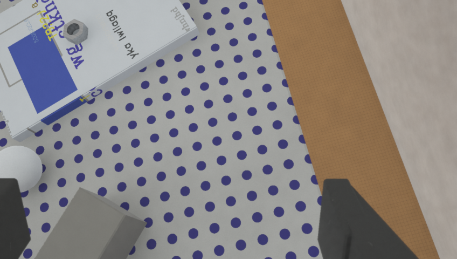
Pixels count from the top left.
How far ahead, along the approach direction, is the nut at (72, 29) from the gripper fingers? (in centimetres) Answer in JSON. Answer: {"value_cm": 31.3}
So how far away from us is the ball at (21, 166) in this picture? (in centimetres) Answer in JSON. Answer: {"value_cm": 35.3}
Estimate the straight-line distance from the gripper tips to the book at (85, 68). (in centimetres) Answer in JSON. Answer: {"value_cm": 31.3}
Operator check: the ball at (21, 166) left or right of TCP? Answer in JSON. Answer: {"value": "left"}
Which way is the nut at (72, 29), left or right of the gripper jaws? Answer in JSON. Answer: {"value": "left"}
